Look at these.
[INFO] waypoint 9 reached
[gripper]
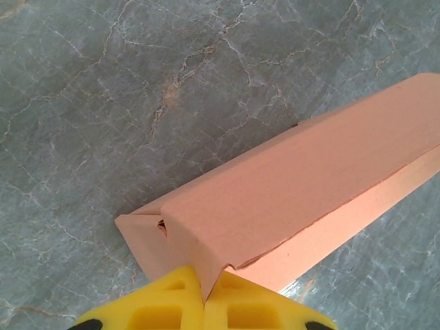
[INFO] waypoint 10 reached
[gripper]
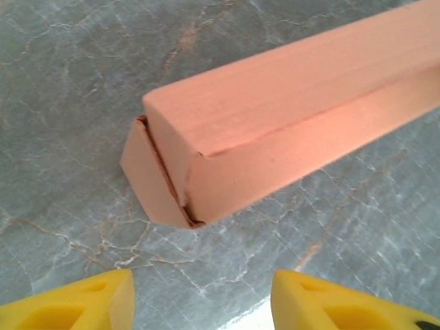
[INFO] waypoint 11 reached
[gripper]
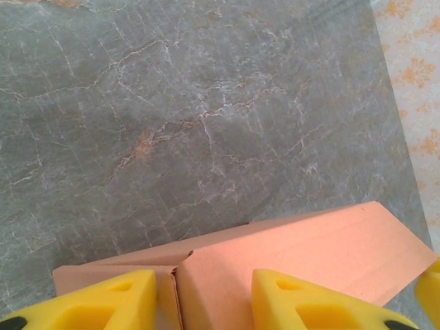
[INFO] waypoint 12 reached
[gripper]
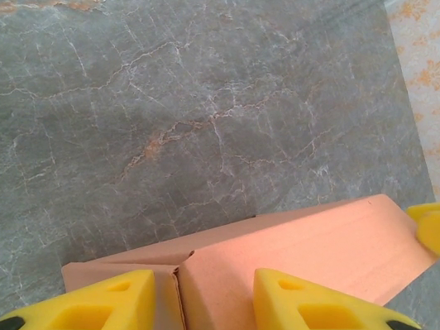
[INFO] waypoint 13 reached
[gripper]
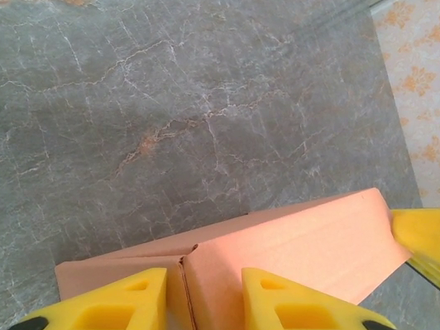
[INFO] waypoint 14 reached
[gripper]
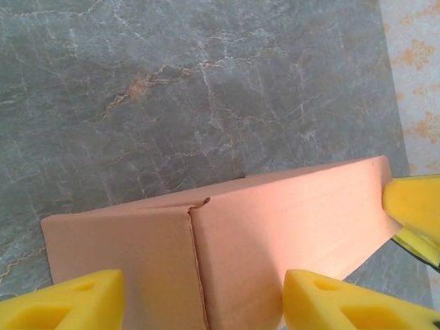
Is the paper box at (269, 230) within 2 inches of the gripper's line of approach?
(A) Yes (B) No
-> A
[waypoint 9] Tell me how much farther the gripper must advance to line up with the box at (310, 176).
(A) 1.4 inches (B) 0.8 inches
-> B
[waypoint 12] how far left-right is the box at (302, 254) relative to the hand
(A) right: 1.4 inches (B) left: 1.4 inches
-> A
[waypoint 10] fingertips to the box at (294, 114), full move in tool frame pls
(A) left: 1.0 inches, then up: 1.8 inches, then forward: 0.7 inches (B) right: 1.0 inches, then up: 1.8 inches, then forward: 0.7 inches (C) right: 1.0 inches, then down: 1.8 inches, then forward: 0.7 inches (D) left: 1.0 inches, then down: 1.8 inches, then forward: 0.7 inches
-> B
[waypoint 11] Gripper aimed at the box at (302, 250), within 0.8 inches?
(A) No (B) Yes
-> A
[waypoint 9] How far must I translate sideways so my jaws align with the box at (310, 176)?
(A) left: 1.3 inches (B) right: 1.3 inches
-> B
